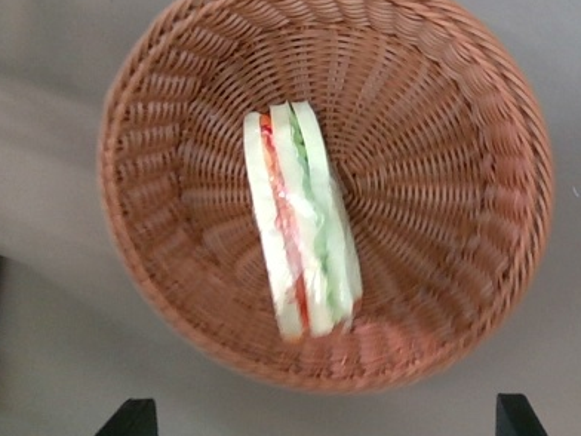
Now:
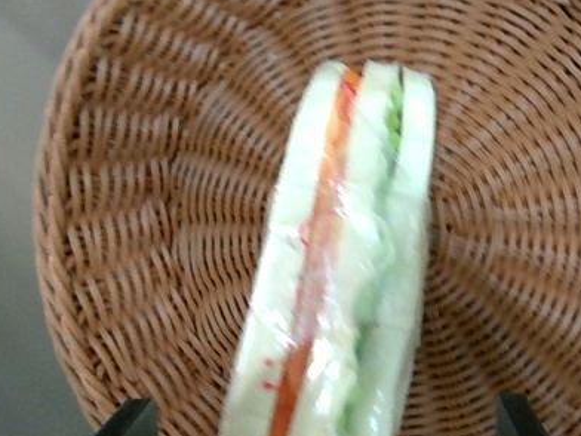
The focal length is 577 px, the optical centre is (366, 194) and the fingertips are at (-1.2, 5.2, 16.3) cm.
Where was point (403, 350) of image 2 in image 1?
[345, 260]
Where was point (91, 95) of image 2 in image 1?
[123, 187]
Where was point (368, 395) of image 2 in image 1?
[335, 286]
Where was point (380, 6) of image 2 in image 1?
[262, 65]
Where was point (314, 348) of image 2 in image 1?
[305, 276]
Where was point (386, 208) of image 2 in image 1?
[312, 193]
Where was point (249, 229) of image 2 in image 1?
[244, 219]
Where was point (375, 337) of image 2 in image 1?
[330, 260]
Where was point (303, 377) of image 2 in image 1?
[305, 290]
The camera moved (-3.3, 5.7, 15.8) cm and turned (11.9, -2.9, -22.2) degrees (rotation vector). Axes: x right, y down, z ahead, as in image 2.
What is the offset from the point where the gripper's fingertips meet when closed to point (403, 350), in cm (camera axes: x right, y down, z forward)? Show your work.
In image 1: (345, 260)
Lens distortion: small
Without the rotation = (345, 260) rotated by (-11.9, 2.9, 22.2) degrees = (325, 375)
Shift in x = 325 - 403 = -78 px
Pixels from centre = 325 - 366 = -41 px
Depth = (focal length * move right - pixels from centre * move ahead) / shift = (577 * (-3.3) - (-41) * 15.8) / (-78) = (-1904.1 - (-647.8)) / (-78) = -1256.3 / (-78) = 16.1 cm
Right of the camera = (x - centre x) * depth / focal length = (403 - 366) * 16.1 / 577 = 1.0 cm
Down from the camera = (y - centre y) * depth / focal length = (350 - 194) * 16.1 / 577 = 4.4 cm
Offset = (right, down, depth) - fingertips = (1.0, 4.4, 16.1) - (-1.2, 5.2, 16.3) = (2.2, -0.8, -0.2) cm
Would closing now pinch that exact spot? maybe
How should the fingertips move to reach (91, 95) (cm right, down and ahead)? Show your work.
In image 1: (123, 187)
Lens distortion: small
Without the rotation = (123, 187) rotated by (-11.9, 2.9, 22.2) degrees = (153, 219)
Shift in y = 219 - 95 = 124 px
Pixels from centre = 219 - 194 = 25 px
Depth = (focal length * move down - pixels from centre * move ahead) / shift = (577 * 5.7 - 25 * 15.8) / 124 = (3288.9 - 395) / 124 = 2893.9 / 124 = 23.3 cm
Right of the camera = (x - centre x) * depth / focal length = (91 - 366) * 23.3 / 577 = -11.1 cm
Down from the camera = (y - centre y) * depth / focal length = (95 - 194) * 23.3 / 577 = -4.0 cm
Offset = (right, down, depth) - fingertips = (-11.1, -4.0, 23.3) - (-1.2, 5.2, 16.3) = (-9.9, -9.2, 7.0) cm
Would closing now pinch that exact spot? no
